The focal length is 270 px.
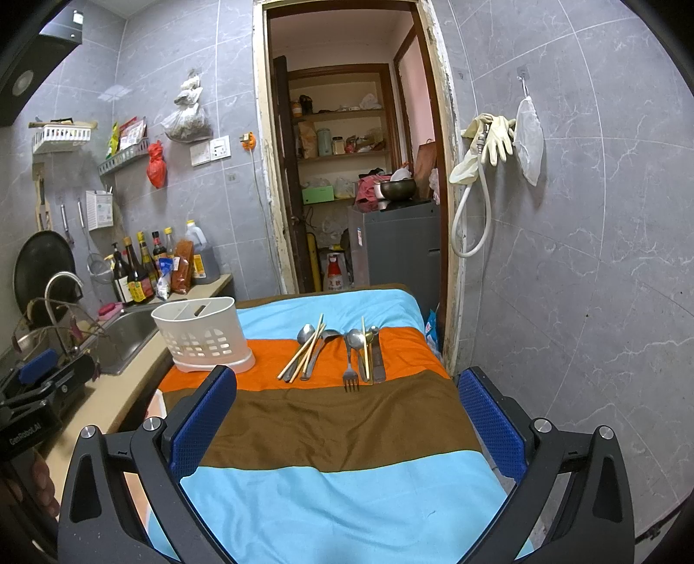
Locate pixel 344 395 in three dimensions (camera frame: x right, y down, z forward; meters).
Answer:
(0.000, 0.157, 0.377)

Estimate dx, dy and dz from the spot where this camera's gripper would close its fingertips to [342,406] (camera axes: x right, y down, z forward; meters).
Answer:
(-0.005, 0.128, 0.224)

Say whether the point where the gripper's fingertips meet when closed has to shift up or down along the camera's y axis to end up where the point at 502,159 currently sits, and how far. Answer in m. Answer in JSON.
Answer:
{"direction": "up", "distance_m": 0.423}

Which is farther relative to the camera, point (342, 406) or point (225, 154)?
point (225, 154)

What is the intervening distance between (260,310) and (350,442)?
1.405 feet

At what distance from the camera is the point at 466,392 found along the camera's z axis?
99 millimetres

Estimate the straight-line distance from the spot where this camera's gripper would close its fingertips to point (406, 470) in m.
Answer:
0.217

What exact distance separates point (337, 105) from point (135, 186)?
1.798 m

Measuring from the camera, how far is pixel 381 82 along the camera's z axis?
1.734 metres

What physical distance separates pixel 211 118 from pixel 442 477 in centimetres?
121.0

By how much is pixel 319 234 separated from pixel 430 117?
1.314 meters

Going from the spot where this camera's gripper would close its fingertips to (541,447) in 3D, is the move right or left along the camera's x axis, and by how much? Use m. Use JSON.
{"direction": "right", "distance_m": 0.056}

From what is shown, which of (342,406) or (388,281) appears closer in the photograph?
(342,406)

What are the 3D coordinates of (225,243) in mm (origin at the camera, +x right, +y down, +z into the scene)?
(-478, -187, 984)

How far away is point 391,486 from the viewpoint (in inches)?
9.06

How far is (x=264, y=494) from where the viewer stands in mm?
223

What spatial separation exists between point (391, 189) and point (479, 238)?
2.120ft

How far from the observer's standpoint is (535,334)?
725mm

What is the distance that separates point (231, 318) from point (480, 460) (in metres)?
0.424

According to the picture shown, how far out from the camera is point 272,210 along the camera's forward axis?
959mm

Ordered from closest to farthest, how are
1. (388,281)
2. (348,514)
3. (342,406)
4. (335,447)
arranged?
(348,514) < (335,447) < (342,406) < (388,281)

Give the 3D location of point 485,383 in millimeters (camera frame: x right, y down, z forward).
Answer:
(54, 36, 87)

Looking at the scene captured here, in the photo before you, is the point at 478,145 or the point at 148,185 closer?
the point at 478,145

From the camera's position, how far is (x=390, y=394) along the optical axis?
36.5 centimetres

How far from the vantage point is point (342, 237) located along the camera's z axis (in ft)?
6.519

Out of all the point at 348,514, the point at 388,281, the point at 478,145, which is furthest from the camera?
the point at 388,281

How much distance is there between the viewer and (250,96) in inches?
30.36
